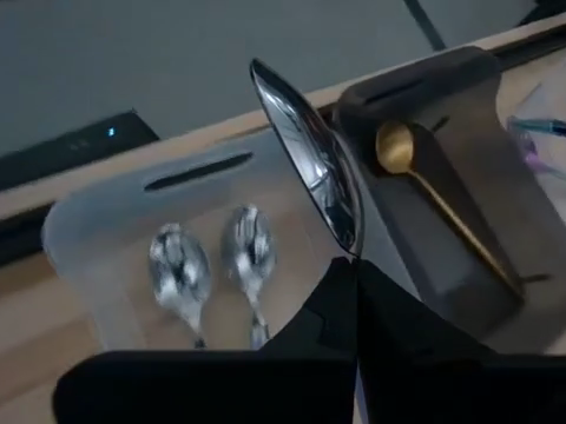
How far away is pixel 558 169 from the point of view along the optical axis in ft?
1.08

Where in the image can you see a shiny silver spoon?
[311,153]

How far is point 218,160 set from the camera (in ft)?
0.64

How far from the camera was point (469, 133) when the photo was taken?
0.944 feet

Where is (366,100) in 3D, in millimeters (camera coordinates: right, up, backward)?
(54, 71, -240)

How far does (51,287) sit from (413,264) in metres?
0.23

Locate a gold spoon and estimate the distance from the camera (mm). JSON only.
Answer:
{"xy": [433, 193], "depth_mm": 290}

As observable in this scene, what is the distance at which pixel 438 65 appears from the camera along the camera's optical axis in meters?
0.25

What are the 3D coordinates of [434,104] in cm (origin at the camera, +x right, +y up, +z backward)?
(12.2, 8.7, -29.6)

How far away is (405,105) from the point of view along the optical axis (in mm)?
291

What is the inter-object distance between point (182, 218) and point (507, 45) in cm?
33.6

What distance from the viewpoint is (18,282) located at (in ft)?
0.71

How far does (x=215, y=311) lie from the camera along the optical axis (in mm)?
233

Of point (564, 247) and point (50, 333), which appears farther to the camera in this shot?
point (564, 247)

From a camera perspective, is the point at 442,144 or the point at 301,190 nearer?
the point at 301,190

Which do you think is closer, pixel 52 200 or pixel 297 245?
pixel 52 200

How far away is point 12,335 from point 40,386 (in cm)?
3.0

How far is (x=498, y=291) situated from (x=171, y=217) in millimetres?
245

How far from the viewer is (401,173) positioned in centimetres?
28.8
